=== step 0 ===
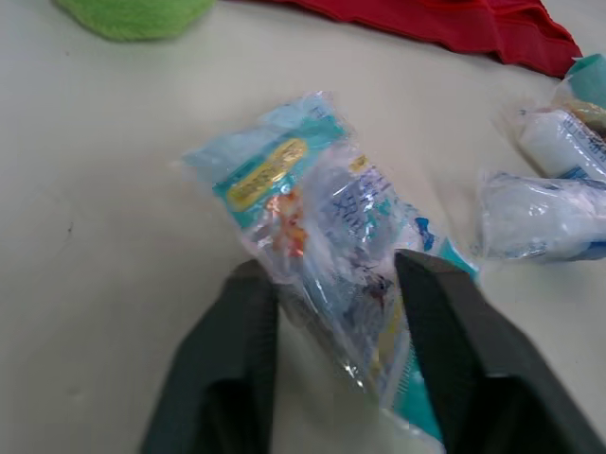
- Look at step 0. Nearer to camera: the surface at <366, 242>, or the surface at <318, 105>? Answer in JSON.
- {"estimate": "surface at <366, 242>"}
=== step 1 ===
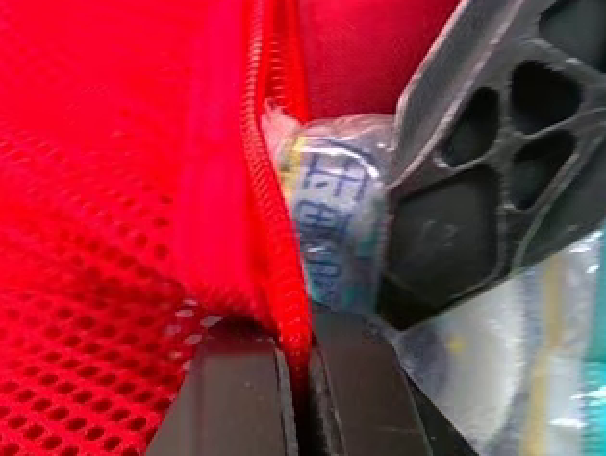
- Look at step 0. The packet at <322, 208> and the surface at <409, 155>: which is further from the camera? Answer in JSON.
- {"estimate": "surface at <409, 155>"}
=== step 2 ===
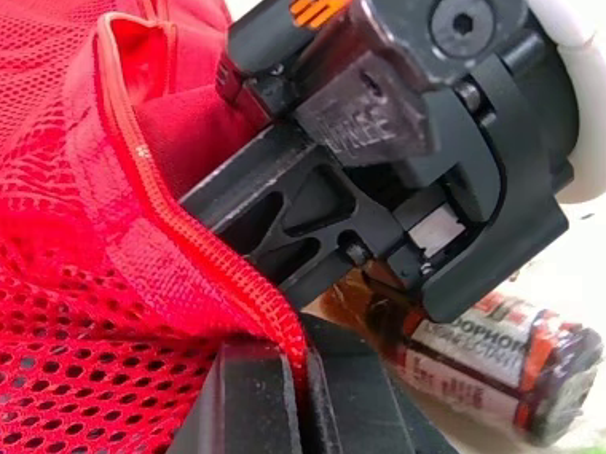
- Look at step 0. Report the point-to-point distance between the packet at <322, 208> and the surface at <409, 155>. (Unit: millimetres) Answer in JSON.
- {"estimate_mm": 77}
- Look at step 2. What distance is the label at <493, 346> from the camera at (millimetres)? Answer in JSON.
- {"estimate_mm": 131}
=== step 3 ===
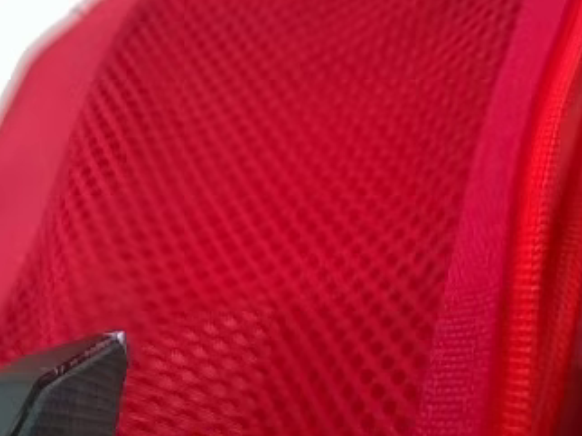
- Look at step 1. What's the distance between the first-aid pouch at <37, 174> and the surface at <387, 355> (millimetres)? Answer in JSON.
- {"estimate_mm": 72}
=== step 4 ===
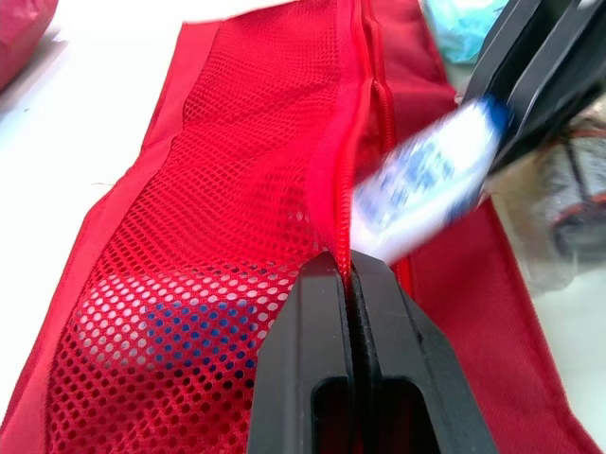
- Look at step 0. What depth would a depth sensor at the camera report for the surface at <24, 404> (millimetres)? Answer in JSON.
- {"estimate_mm": 67}
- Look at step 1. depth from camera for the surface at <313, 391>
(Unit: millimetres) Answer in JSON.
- {"estimate_mm": 74}
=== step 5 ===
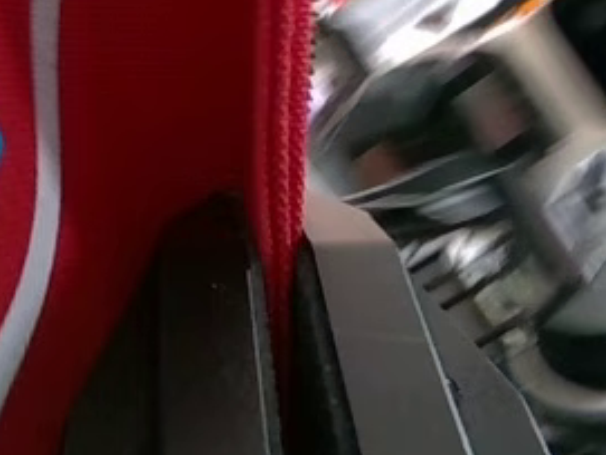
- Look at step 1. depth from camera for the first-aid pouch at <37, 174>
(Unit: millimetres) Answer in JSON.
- {"estimate_mm": 122}
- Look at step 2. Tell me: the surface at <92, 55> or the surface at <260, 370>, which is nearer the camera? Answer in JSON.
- {"estimate": "surface at <260, 370>"}
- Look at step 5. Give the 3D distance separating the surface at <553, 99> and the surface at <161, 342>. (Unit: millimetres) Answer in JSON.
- {"estimate_mm": 197}
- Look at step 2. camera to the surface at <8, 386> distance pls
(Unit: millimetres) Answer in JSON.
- {"estimate_mm": 105}
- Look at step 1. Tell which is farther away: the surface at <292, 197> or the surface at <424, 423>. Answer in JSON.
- {"estimate": "surface at <292, 197>"}
